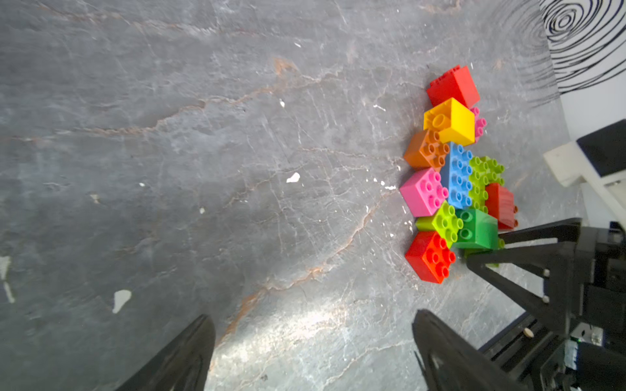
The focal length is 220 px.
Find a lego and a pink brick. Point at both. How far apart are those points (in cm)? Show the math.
Lego: pixel (429, 255), depth ~ 19.3 cm
Pink brick: pixel (424, 194), depth ~ 20.1 cm
Gap in the image plane ~ 5.0 cm
Depth gap = 20.1 - 19.3 = 0.8 cm
Distance = sqrt(gap in the image plane**2 + depth gap**2) = sqrt(5.0**2 + 0.8**2) = 5.1 cm
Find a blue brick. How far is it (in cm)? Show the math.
Location: (455, 170)
Opposite edges: (456, 144), (456, 208)
Size in pixels = 208 - 144 = 64 px
Real size ~ 6.2 cm
Distance = focal length * real size / size in pixels = 220 * 6.2 / 64 = 21.3 cm
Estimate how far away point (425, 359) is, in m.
0.084
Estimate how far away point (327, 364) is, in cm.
15.7
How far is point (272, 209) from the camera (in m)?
0.153
